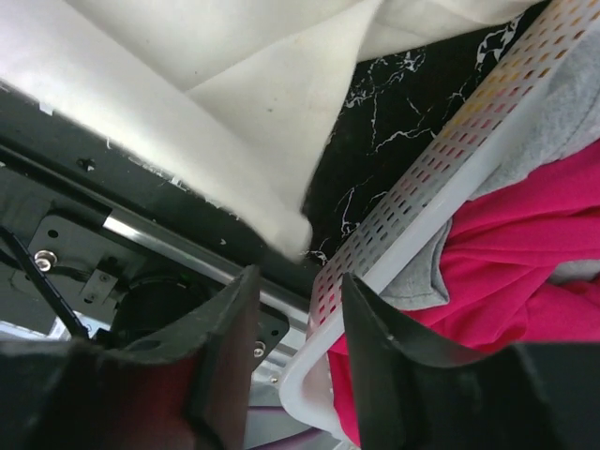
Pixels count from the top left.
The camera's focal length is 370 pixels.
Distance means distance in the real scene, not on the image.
direct distance pixel x=131, y=282–pixel x=323, y=413 = 0.160 m.
front-most of pixel x=132, y=301, pixel x=507, y=335 = Pixel x=507, y=335.
distance from camera to pixel x=28, y=52 = 0.203 m.
pixel x=219, y=351 distance from lens = 0.074 m.
nearest to cam (pixel x=323, y=413|pixel x=362, y=270) = Pixel x=362, y=270.
pixel x=131, y=282 distance from lens = 0.262 m.
